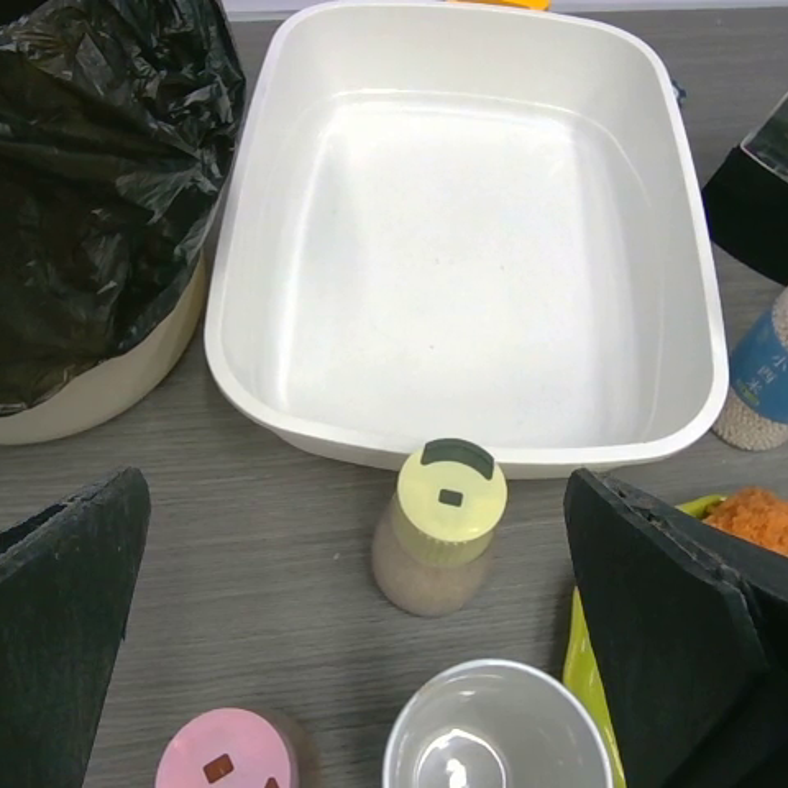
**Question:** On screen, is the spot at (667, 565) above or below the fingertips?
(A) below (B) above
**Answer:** (A)

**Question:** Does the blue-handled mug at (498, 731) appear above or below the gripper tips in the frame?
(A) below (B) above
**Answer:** (A)

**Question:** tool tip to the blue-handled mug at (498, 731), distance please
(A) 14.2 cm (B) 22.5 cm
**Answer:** (B)

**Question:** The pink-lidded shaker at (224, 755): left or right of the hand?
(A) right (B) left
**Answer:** (B)

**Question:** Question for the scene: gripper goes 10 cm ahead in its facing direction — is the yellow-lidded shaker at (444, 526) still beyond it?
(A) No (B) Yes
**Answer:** (A)

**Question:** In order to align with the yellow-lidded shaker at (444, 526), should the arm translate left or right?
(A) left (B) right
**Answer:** (B)

